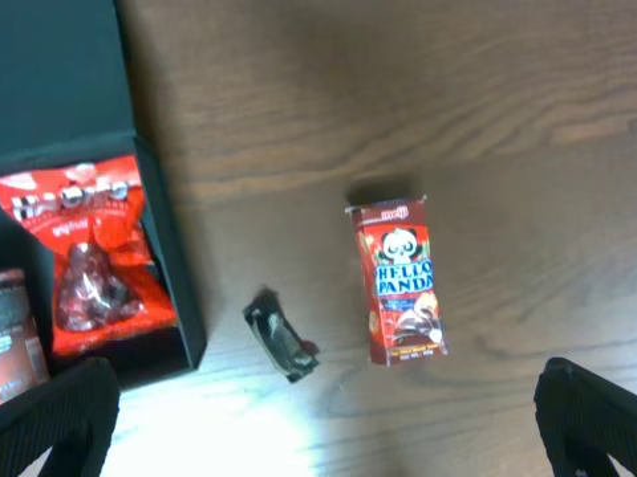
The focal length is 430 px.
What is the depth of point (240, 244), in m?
0.403
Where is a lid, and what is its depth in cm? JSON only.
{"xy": [17, 84], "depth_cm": 31.7}
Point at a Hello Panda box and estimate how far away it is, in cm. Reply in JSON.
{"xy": [389, 223], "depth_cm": 37.4}
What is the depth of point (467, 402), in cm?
43.9
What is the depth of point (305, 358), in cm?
39.5
